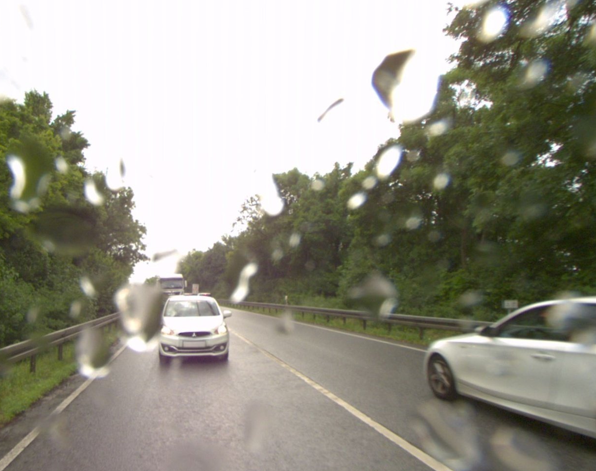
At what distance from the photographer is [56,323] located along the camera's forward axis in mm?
13133

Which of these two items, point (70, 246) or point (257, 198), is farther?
point (257, 198)

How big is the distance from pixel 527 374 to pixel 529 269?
1280cm

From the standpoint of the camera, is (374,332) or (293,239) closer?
(374,332)

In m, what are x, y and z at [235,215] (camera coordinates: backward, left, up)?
(-43.87, 6.37, 1.99)

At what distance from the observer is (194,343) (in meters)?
9.80

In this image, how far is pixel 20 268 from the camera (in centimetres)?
1479

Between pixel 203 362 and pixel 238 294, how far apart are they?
47506 millimetres

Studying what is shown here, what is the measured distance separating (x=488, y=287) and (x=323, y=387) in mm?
10830

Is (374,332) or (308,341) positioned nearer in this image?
(308,341)

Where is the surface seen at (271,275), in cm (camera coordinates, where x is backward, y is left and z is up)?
(-4829, 320, -432)

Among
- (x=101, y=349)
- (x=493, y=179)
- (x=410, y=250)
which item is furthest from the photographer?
(x=410, y=250)

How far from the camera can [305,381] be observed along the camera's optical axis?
323 inches

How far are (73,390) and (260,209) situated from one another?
3657cm

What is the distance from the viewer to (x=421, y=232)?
2240cm

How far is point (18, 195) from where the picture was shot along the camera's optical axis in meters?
11.4

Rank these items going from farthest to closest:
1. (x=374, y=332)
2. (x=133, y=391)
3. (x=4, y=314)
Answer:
(x=374, y=332) → (x=4, y=314) → (x=133, y=391)

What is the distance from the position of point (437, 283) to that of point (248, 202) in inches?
1161

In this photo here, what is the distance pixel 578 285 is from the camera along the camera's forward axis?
48.5ft

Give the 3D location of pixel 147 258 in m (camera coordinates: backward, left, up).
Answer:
(-46.69, 16.58, -2.32)

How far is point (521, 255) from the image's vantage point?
54.4 ft

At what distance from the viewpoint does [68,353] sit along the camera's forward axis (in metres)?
10.7

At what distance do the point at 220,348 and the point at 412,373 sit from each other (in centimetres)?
406
